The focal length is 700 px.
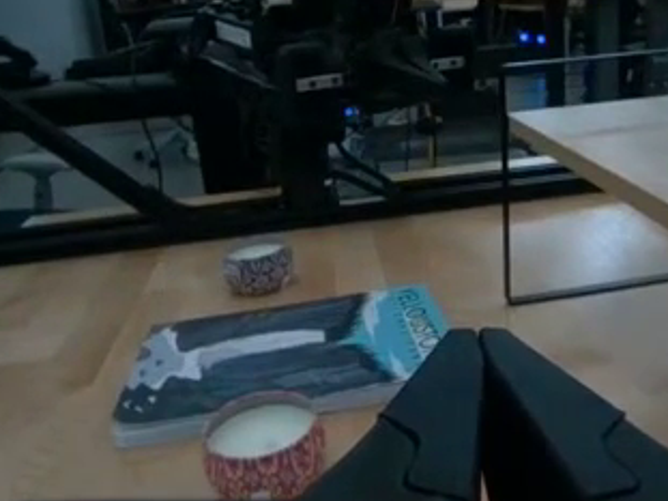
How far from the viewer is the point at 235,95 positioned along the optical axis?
820mm

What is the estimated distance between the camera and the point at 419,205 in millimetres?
764

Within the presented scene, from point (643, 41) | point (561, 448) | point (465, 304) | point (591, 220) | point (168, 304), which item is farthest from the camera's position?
point (643, 41)

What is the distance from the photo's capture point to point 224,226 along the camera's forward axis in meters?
0.765

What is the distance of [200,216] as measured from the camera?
0.776 m

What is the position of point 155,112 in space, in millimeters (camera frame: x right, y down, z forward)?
(-279, -218, 1147)

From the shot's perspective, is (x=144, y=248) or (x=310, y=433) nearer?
(x=310, y=433)

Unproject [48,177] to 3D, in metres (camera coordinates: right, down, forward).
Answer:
(-0.827, -0.214, 2.146)

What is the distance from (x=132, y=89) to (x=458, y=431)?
1.138 m

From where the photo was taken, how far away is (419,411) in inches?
2.99

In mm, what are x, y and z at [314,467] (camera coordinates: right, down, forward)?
(-9, 108, 354)

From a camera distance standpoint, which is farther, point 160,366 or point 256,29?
point 256,29

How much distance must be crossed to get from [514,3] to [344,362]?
2372 mm

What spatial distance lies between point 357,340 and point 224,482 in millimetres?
165

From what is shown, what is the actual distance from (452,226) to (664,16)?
6.895ft

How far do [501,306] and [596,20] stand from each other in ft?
7.400

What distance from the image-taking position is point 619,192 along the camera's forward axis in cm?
31.8

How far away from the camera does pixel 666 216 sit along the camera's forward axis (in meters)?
0.278

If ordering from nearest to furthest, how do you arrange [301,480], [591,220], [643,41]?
[301,480] < [591,220] < [643,41]

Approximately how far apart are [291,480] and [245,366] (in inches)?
5.64

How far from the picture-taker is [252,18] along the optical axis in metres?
0.750

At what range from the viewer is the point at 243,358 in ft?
1.604

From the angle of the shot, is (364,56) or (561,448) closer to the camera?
(561,448)
